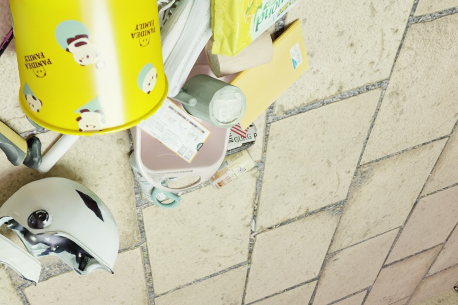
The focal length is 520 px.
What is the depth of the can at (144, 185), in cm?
115.0
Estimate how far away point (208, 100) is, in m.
0.907
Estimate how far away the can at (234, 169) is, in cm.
123.9
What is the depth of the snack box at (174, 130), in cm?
97.6
